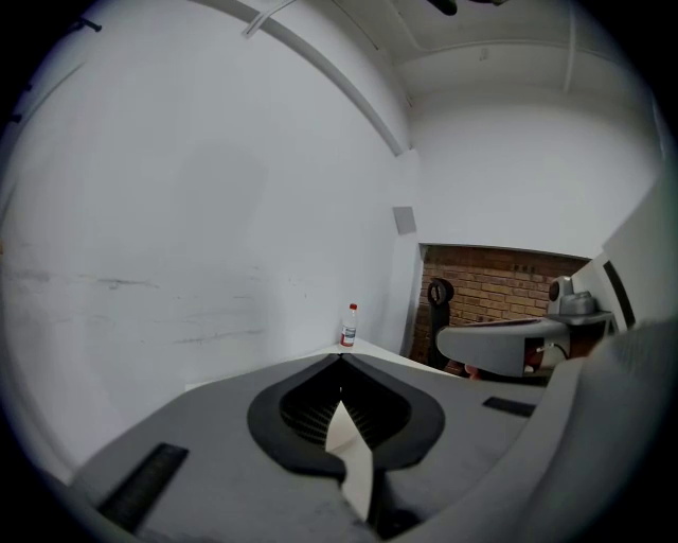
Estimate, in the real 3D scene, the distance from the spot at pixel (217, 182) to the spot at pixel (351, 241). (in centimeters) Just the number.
61.8
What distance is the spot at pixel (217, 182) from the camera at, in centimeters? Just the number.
34.7
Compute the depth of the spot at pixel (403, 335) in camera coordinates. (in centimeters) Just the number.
112.2
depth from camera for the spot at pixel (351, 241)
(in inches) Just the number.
31.9
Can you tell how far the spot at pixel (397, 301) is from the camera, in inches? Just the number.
46.8
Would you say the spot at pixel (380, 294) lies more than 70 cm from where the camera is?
yes
